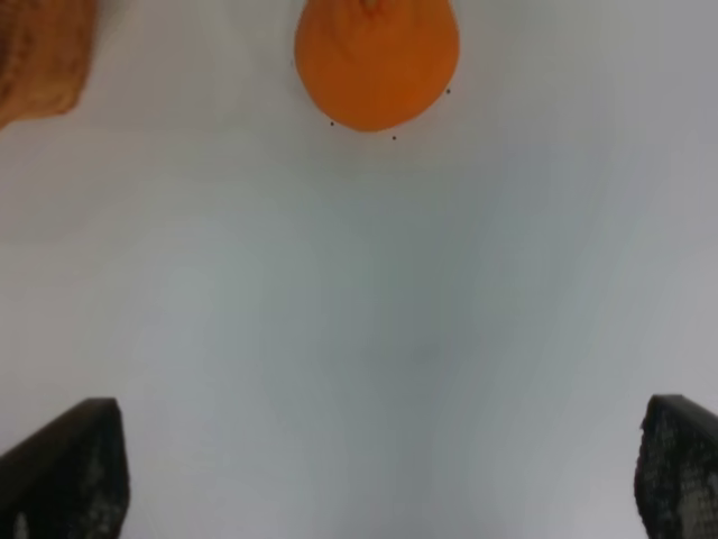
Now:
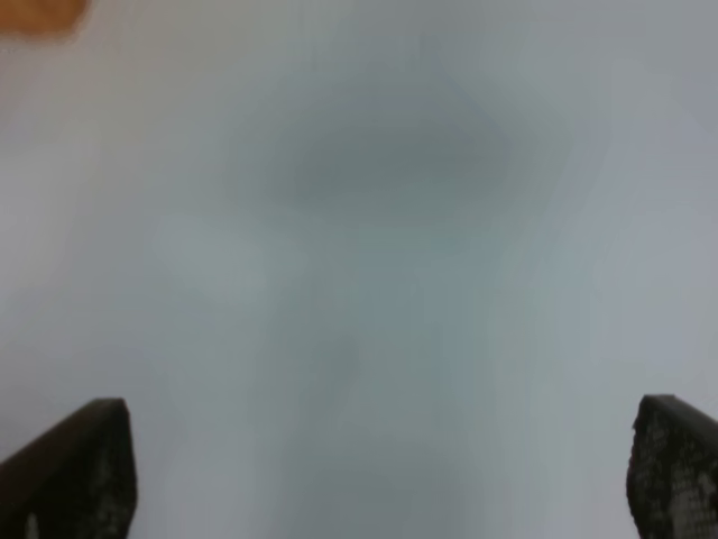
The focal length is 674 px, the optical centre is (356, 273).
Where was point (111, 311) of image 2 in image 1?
[168, 417]
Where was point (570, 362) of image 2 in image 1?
[606, 460]
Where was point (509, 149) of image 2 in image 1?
[546, 236]
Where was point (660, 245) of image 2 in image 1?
[700, 338]
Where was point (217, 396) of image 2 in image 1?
[274, 497]
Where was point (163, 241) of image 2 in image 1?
[207, 346]
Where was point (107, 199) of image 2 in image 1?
[148, 303]
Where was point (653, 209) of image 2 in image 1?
[695, 298]
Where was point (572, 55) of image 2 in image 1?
[615, 121]
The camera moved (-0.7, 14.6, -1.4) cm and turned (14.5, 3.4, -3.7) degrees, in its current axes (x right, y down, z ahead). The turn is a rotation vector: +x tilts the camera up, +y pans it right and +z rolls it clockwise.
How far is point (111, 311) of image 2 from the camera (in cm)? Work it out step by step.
Match in image 1: (168, 417)
Lens distortion: small
With the camera's turn undone = (168, 417) rotated by (-14.5, -3.4, 3.7) degrees = (88, 599)
Parallax in y = 599 - 311 = 288 px
Pixels from centre = 599 - 273 = 326 px
Depth = (focal length * move down - pixels from centre * move ahead) / parallax = (674 * 14.6 - 326 * (-1.4)) / 288 = (9840.4 - (-456.4)) / 288 = 10296.8 / 288 = 35.8 cm
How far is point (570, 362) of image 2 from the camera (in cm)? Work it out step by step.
Match in image 1: (606, 460)
Lens distortion: small
With the camera's turn undone = (606, 460) rotated by (-14.5, -3.4, 3.7) degrees = (567, 673)
Parallax in y = 673 - 362 = 311 px
Pixels from centre = 673 - 273 = 400 px
Depth = (focal length * move down - pixels from centre * move ahead) / parallax = (674 * 14.6 - 400 * (-1.4)) / 311 = (9840.4 - (-560)) / 311 = 10400.4 / 311 = 33.4 cm
